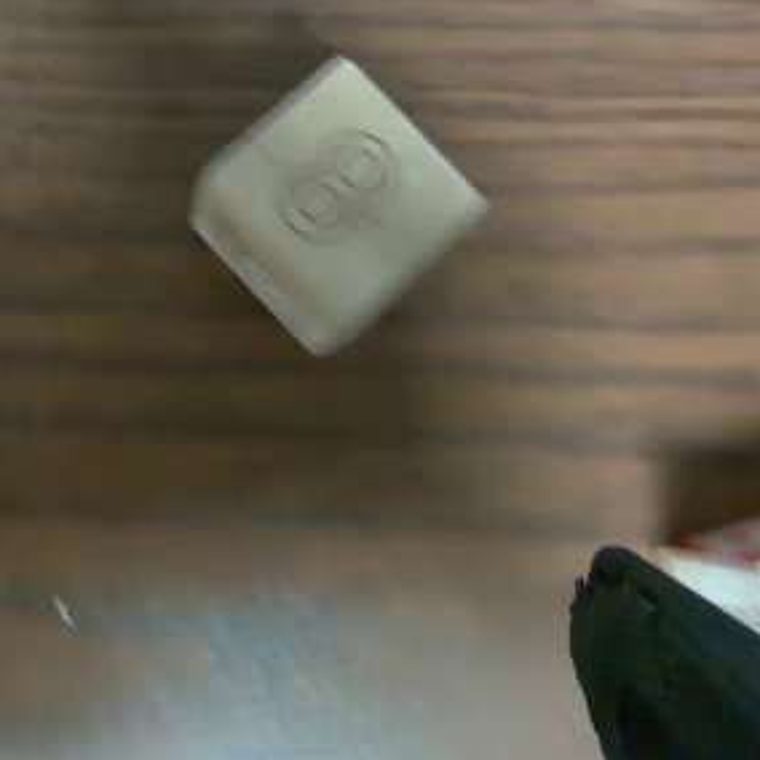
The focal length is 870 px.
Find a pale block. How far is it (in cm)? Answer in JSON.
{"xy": [333, 202], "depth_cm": 12.3}
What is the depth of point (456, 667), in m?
0.145
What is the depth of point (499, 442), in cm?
15.4
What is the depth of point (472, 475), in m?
0.152
